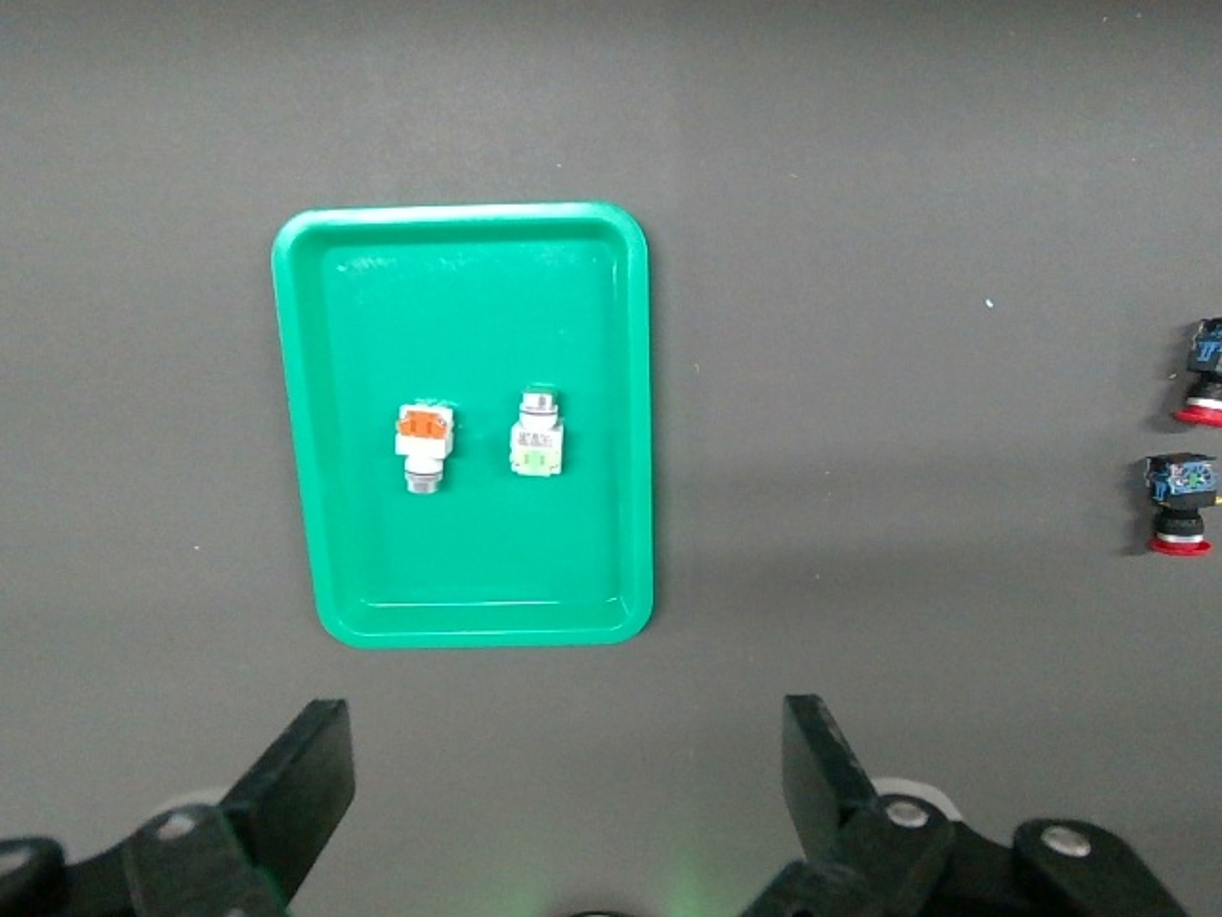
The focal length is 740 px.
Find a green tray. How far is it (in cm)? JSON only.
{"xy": [461, 306], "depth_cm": 54.9}
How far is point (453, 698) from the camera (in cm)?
62.8
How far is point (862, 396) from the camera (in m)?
0.566
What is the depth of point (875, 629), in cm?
61.2
